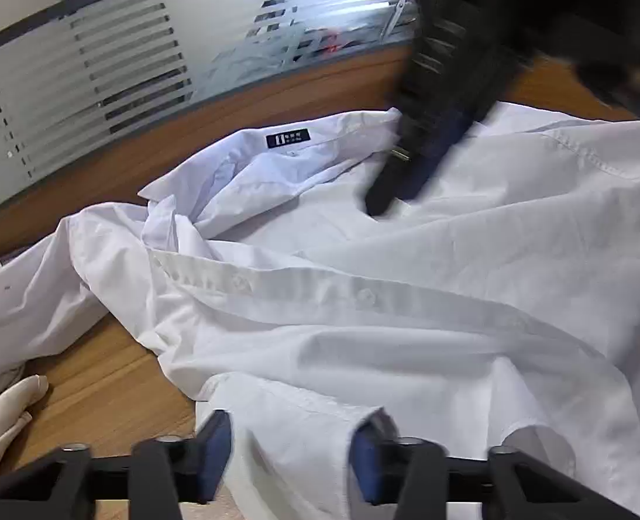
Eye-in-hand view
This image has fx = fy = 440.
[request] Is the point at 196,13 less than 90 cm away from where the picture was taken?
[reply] yes
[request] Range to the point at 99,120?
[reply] Approximately 52.7 cm.
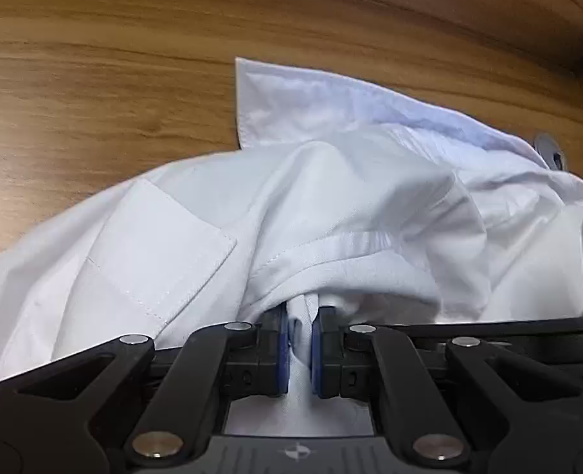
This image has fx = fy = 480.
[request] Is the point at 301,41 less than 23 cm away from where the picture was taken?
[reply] no
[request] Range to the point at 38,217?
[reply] Approximately 24.9 cm.
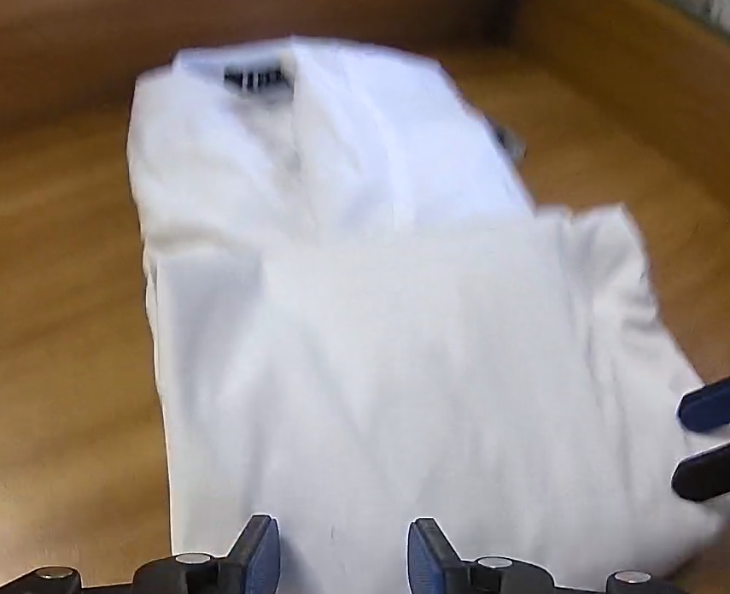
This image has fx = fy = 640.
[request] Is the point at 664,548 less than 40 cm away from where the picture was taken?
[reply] yes
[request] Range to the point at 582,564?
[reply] Approximately 19.0 cm.
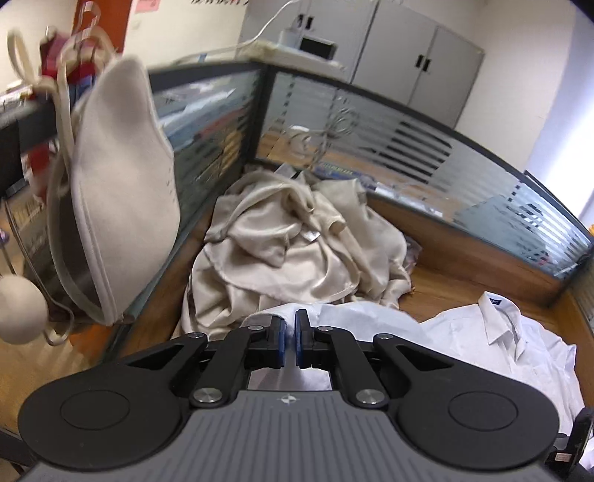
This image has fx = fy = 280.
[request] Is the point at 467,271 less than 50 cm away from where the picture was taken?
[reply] no
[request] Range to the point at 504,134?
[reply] Approximately 129.5 cm.
